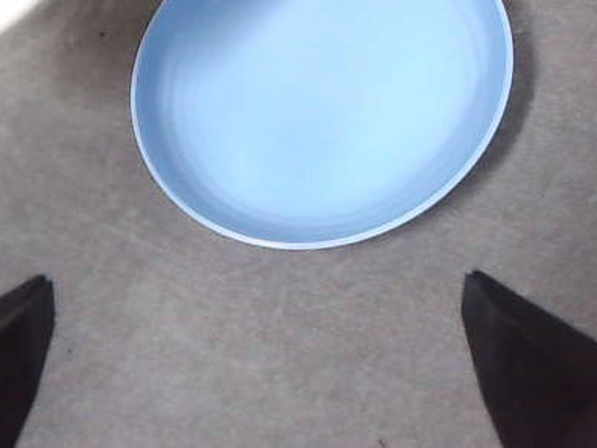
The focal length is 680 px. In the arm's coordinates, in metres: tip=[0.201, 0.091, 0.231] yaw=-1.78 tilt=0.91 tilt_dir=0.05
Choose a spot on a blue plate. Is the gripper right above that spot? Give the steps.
Blue plate: pixel (322, 79)
Going straight down, the gripper lands at: (406, 422)
Error right in the image ≈ -0.027 m
Error up in the image ≈ 0.170 m
Image right, in the arm's axes = (cos(yaw), sin(yaw)) = (cos(-1.78), sin(-1.78)) = (-0.208, -0.978)
Image up, in the arm's axes = (-sin(yaw), cos(yaw)) = (0.978, -0.208)
Move = error right × image right + error up × image up = -0.027 × (-0.208, -0.978) + 0.170 × (0.978, -0.208) = (0.172, -0.009) m
New position = tip + move = (0.201, 0.091) + (0.172, -0.009) = (0.373, 0.082) m
Distance to move = √(0.172² + (-0.009)²) = 0.172 m
Lined up (within 0.02 m)? 0.172 ≥ 0.02, so no
